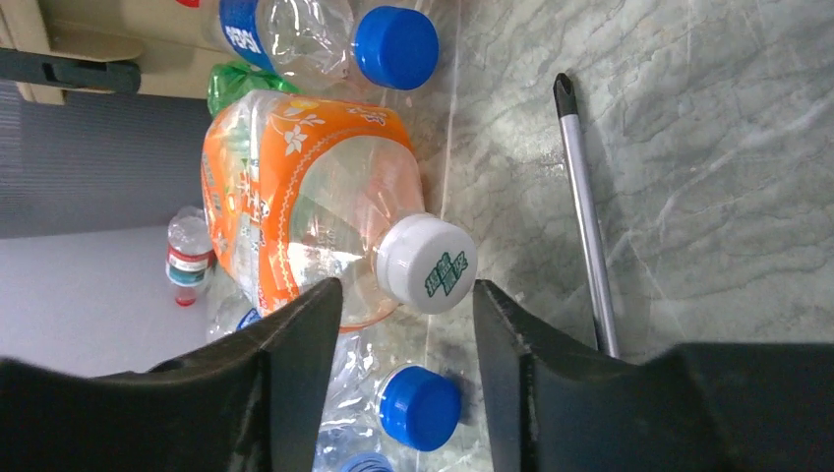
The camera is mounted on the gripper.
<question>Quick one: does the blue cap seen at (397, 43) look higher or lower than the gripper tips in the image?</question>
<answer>higher</answer>
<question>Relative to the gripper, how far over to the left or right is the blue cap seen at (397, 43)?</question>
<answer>0.5 centimetres to the left</answer>
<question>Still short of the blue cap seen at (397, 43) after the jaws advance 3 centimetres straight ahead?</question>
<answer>yep</answer>
